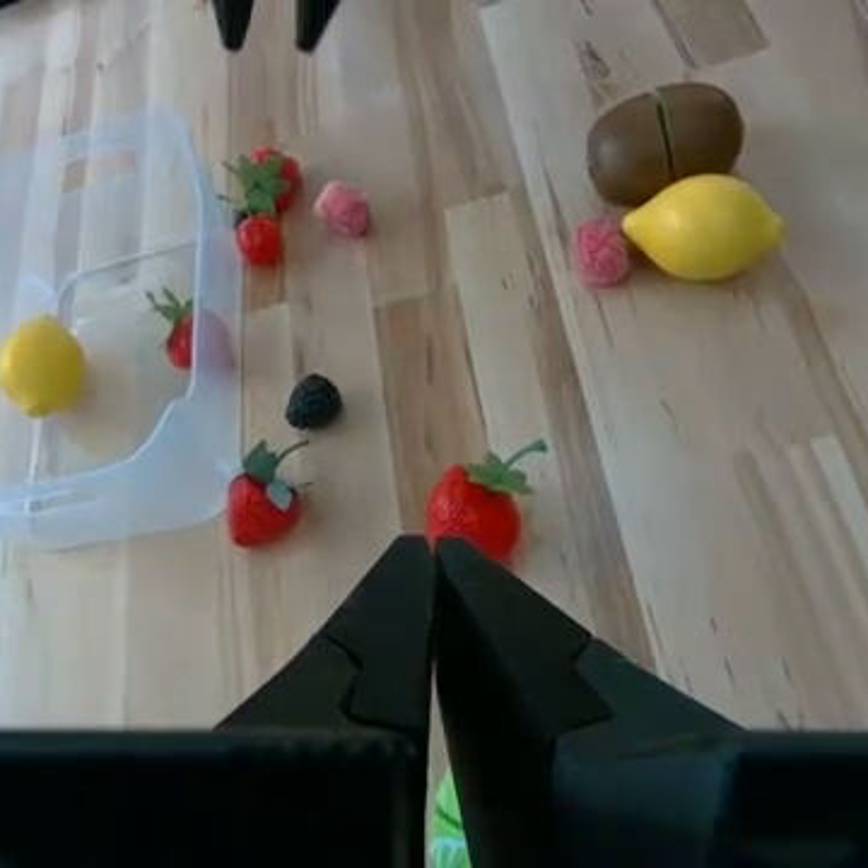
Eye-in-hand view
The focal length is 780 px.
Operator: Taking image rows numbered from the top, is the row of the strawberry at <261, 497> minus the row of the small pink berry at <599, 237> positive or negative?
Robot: positive
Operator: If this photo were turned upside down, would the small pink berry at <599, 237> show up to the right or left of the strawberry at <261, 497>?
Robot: left
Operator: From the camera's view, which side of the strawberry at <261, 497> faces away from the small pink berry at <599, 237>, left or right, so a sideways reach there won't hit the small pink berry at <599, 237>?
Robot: left
